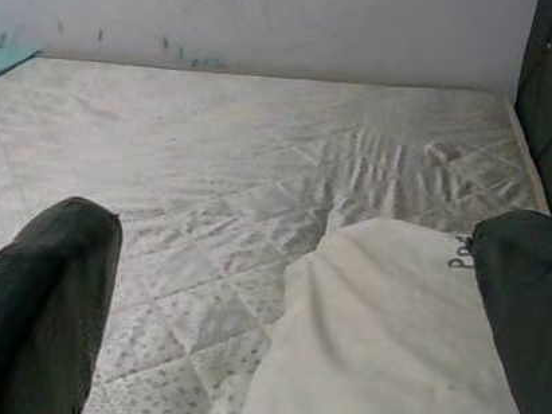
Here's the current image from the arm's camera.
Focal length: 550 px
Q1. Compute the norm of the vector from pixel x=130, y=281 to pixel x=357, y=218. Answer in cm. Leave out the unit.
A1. 34.8

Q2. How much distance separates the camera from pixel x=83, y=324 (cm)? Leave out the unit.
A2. 8.3

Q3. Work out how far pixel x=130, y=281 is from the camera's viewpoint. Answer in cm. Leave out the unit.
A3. 70.9

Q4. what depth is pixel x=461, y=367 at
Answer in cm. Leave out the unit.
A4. 40.3

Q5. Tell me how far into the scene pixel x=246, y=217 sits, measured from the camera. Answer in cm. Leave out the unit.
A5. 83.7

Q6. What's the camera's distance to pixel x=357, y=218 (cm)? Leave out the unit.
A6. 83.6

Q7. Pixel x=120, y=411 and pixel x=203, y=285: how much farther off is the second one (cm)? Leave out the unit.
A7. 15.8

